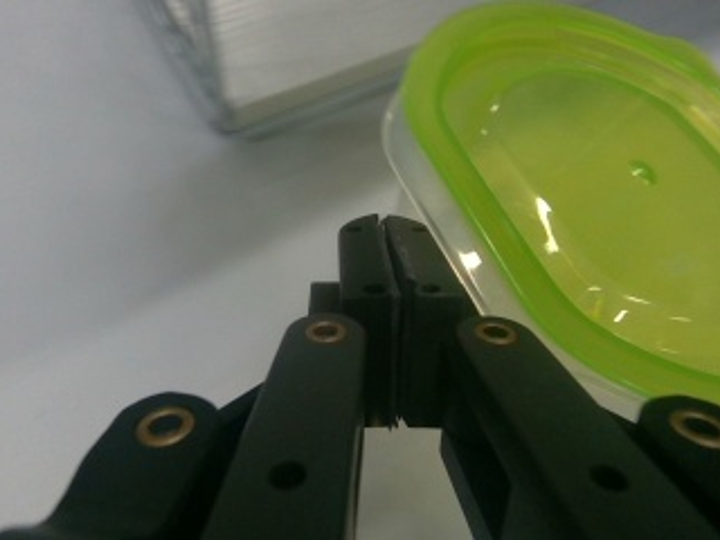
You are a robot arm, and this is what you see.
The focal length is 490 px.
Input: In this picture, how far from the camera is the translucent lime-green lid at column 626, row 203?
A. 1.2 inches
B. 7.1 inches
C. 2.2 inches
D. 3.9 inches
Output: B
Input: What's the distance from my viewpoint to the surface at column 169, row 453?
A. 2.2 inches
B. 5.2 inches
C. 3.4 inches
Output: A
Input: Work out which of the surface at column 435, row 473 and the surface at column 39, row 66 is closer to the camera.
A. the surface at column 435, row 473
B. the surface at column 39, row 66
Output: A
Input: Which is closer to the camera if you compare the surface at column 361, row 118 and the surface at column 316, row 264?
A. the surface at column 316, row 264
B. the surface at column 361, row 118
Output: A
